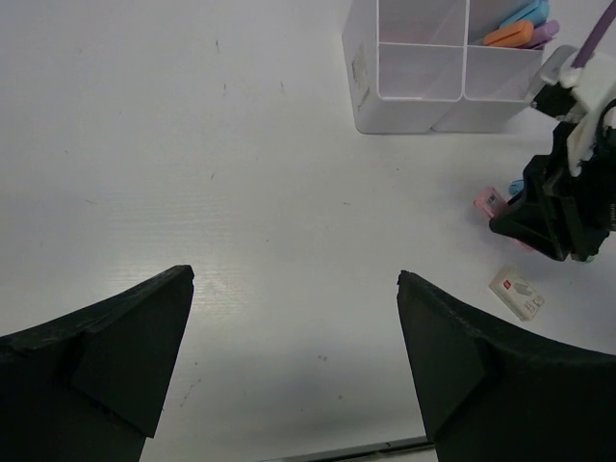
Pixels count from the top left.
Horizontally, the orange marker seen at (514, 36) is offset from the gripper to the right.
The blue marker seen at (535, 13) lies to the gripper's right.
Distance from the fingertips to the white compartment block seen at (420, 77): 13.7 inches.
